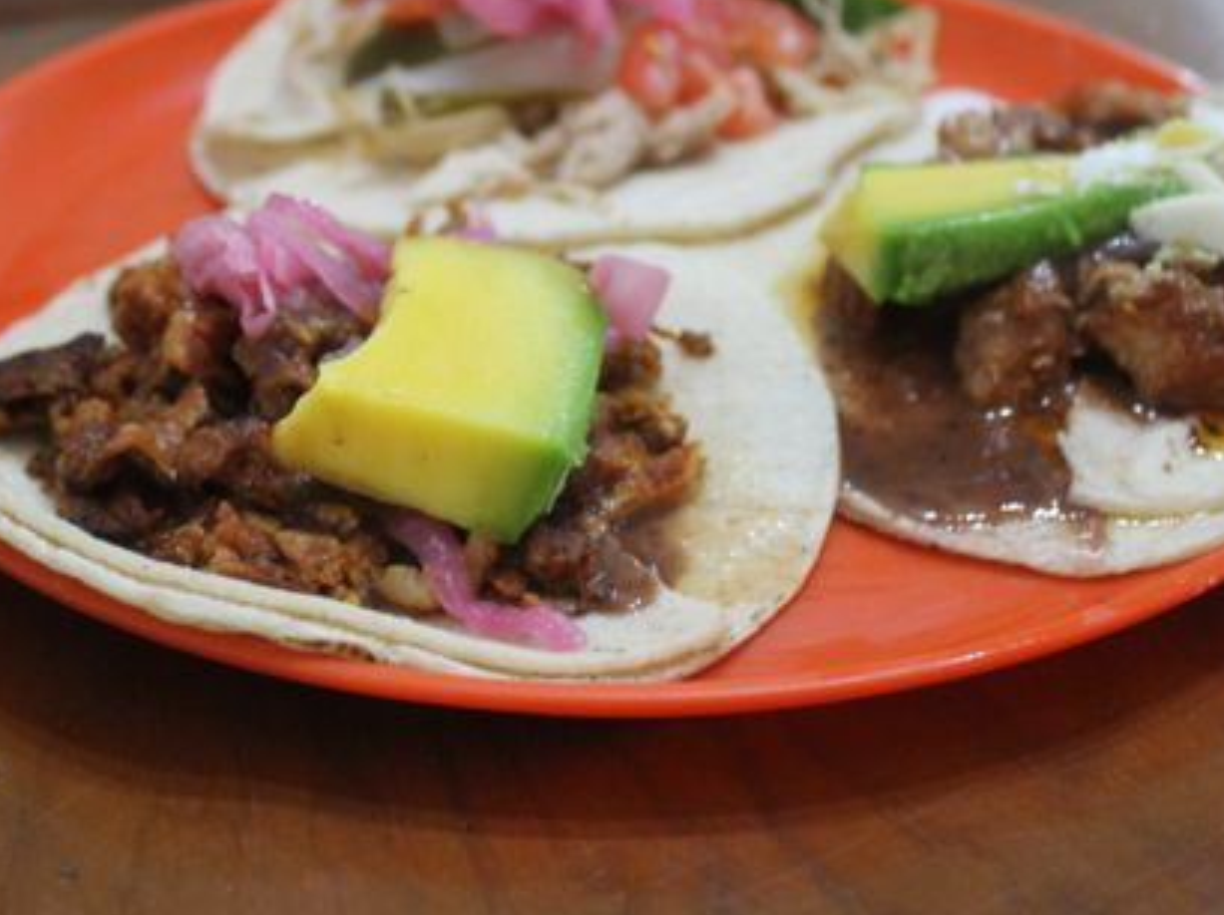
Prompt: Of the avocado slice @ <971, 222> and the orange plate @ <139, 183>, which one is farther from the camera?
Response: From the camera's viewpoint, the farther of the orange plate @ <139, 183> and the avocado slice @ <971, 222> is the orange plate.

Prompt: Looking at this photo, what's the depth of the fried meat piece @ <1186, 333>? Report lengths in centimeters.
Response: In this image, the depth of the fried meat piece @ <1186, 333> is roughly 45.3 cm.

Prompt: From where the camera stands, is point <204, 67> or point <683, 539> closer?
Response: In the comparison between point <204, 67> and point <683, 539>, the closer to the camera is point <683, 539>.

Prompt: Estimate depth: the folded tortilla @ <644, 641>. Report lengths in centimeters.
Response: Measured from the camera, the folded tortilla @ <644, 641> is 41.6 cm away.

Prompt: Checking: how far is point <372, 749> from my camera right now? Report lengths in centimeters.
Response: Along the camera's viewing axis, point <372, 749> is 41.1 cm out.

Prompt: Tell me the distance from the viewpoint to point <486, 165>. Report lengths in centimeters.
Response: In this image, the depth of point <486, 165> is roughly 53.2 cm.

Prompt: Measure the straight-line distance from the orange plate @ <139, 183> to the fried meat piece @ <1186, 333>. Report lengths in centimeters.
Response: The straight-line distance between the orange plate @ <139, 183> and the fried meat piece @ <1186, 333> is 19.1 cm.

